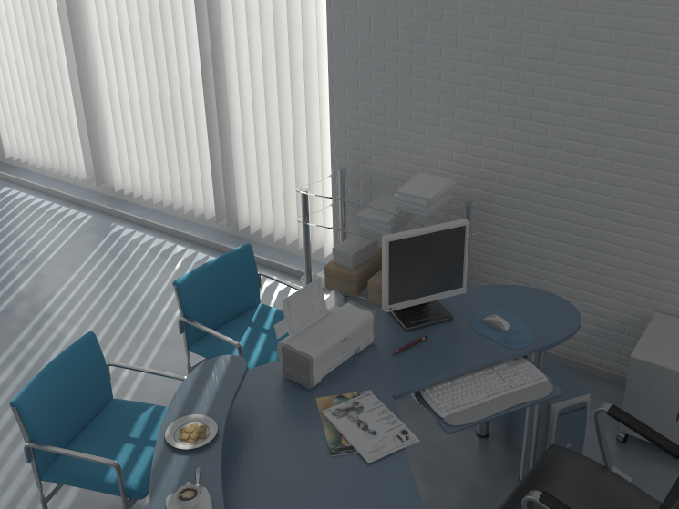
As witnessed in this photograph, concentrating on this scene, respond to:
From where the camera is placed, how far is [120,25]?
527 cm

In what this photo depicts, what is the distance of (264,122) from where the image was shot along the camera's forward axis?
501 cm

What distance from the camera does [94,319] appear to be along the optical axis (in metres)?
4.79

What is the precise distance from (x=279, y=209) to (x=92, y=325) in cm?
133

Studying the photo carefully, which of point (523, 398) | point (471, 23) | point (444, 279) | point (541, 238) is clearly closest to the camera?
point (523, 398)

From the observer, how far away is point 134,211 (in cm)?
609

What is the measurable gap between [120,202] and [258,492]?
4.17m

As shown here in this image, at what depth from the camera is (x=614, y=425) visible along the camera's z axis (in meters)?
3.84

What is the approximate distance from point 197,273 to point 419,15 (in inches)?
65.5

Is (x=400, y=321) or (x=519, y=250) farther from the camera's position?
(x=519, y=250)

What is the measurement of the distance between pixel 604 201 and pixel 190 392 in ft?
7.16

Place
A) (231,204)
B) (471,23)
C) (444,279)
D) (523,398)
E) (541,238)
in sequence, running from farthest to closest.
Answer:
(231,204) → (541,238) → (471,23) → (444,279) → (523,398)

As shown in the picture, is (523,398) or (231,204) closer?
(523,398)

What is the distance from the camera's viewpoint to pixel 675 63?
132 inches

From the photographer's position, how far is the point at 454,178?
423 centimetres

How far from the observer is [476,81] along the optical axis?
12.9 feet

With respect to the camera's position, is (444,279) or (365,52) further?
(365,52)

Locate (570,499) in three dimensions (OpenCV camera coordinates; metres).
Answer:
(0.81, 0.86, 2.85)

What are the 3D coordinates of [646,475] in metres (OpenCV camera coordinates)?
(1.35, 0.97, 3.55)

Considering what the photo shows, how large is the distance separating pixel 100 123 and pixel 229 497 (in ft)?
13.2

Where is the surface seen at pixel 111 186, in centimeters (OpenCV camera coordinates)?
(-171, -51, 610)

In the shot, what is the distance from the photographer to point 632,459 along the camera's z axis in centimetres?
364

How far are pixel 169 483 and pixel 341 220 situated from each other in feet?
7.28
